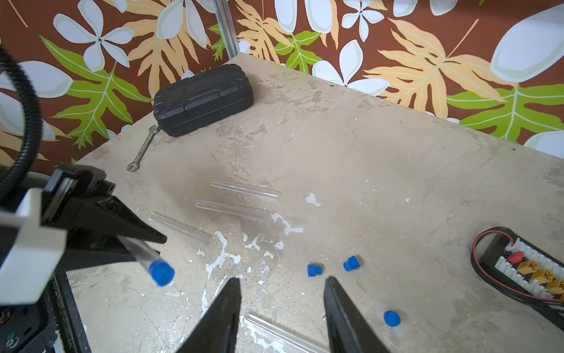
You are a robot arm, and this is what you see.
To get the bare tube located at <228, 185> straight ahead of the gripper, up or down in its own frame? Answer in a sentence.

In the tool frame, pointing straight at the bare tube located at <228, 185> requires the gripper to move down.

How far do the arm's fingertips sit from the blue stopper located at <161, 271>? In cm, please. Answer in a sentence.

The straight-line distance between the gripper tips and the blue stopper located at <161, 271> is 13.3 centimetres.

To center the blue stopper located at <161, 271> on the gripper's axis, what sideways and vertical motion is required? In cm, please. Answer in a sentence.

The alignment correction needed for the blue stopper located at <161, 271> in the gripper frame is 10.5 centimetres left and 5.9 centimetres down.

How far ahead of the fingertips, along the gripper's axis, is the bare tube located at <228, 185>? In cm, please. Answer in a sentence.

Counting only the direction the gripper points, the bare tube located at <228, 185> is ahead of the jaw tips by 28.8 centimetres.

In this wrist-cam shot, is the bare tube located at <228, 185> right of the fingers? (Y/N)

N

